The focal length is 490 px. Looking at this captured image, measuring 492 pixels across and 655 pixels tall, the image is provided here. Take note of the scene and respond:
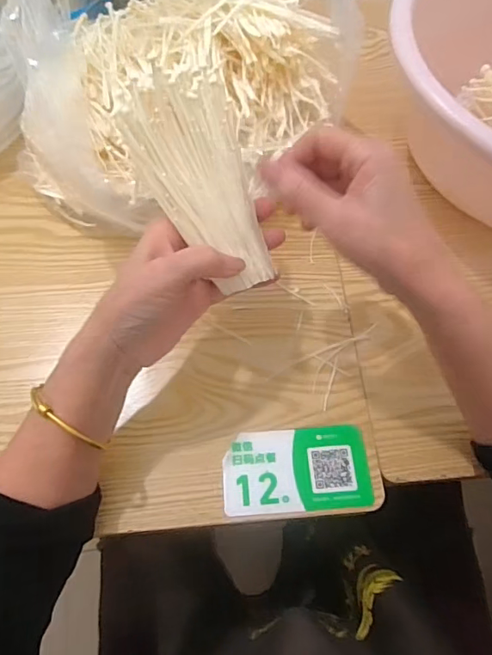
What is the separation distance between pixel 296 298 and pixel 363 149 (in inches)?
6.66

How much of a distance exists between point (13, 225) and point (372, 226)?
35.5 centimetres

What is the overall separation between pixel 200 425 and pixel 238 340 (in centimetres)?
7.8

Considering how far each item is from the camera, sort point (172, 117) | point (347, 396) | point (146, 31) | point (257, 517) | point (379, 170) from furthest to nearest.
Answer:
point (146, 31)
point (347, 396)
point (257, 517)
point (172, 117)
point (379, 170)

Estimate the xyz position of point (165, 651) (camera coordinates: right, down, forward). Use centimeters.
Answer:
(-5.4, 21.7, 32.6)

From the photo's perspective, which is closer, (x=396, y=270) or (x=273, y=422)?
(x=396, y=270)

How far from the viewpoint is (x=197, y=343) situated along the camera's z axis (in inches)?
16.12

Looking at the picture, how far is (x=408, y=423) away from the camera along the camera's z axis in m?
0.387

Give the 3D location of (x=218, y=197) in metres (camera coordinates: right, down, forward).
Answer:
(-0.018, -0.085, 0.319)

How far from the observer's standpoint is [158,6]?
0.453 m

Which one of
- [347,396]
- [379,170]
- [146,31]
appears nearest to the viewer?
[379,170]

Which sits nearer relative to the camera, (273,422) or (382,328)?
(273,422)

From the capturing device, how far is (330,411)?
1.269 feet

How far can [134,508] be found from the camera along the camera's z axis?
0.351 meters

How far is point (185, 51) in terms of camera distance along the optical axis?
41.7 cm

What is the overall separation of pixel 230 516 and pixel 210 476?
3.1cm

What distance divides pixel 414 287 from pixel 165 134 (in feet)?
0.581

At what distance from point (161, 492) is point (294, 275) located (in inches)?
8.54

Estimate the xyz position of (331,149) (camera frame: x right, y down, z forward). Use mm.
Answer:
(52, -108, 294)

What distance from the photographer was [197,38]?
0.426 meters

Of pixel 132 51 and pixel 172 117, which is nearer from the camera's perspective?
pixel 172 117

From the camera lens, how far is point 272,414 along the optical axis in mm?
384

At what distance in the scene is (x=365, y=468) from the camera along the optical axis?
366mm
